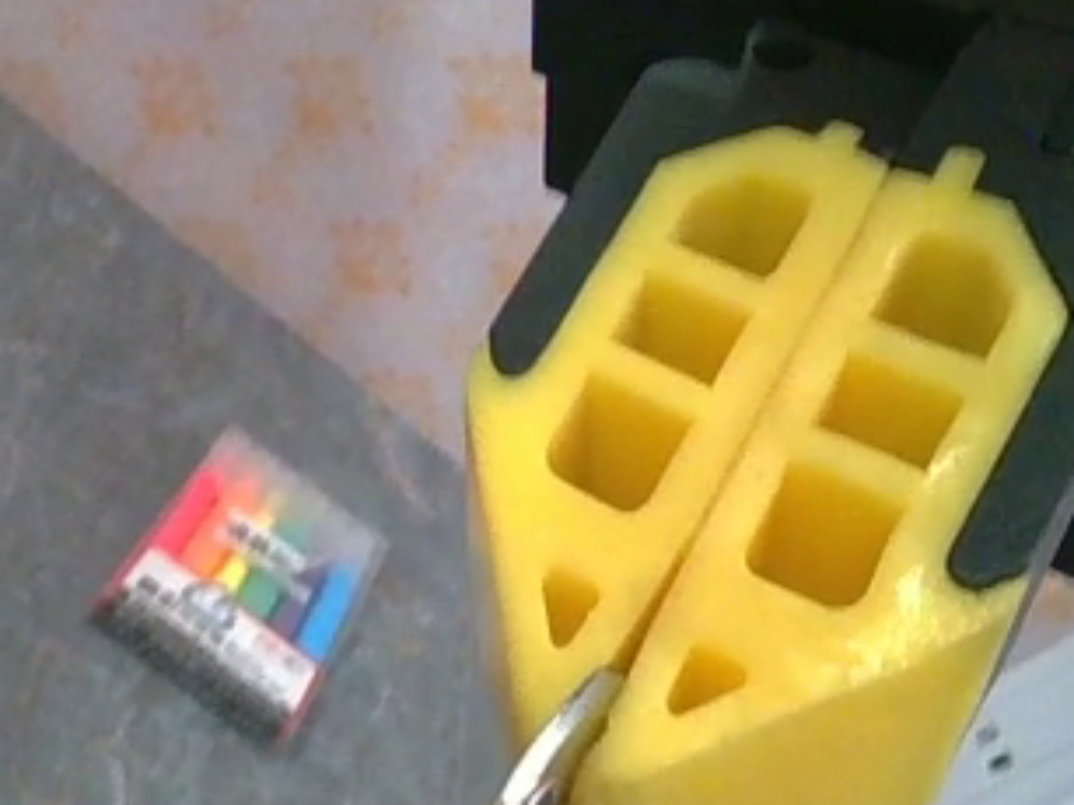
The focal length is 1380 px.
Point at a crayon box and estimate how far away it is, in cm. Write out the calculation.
Position in the image: (243, 586)
Opposite edges: (158, 518), (337, 640)
Apparent size = √((337 − 158)² + (640 − 518)²) = 217 px
Actual size ≈ 9.3 cm
Distance = focal length × actual size / apparent size = 1380 × 9.3 / 217 = 59.1 cm
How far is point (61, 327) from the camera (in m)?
0.649
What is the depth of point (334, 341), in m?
0.832
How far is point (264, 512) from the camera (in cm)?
62.2
